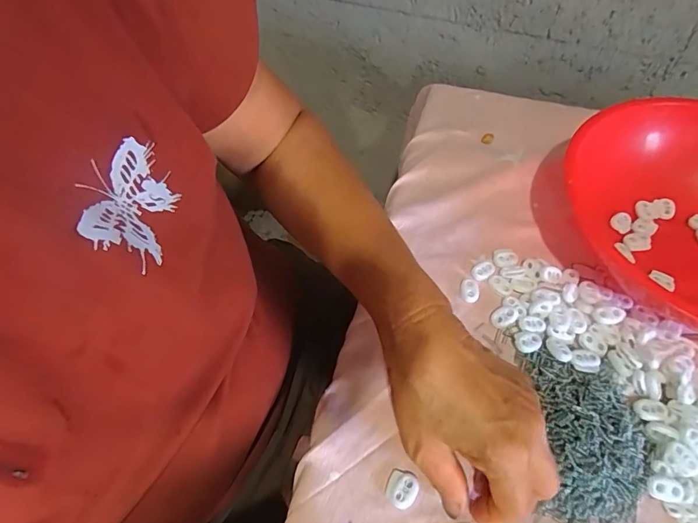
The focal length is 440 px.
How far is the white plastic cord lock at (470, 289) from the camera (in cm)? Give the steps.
Edge pixels: (470, 278), (470, 303)
Real size ≈ 2.1 cm
Size in the image = 303 - 278 = 25 px
Depth = focal length × real size / size in the image = 440 × 2.1 / 25 = 37.0 cm
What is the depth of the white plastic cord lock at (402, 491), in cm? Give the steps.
Edge pixels: (402, 469), (402, 510)
Real size ≈ 2.7 cm
Size in the image = 510 - 469 = 41 px
Depth = focal length × real size / size in the image = 440 × 2.7 / 41 = 29.0 cm
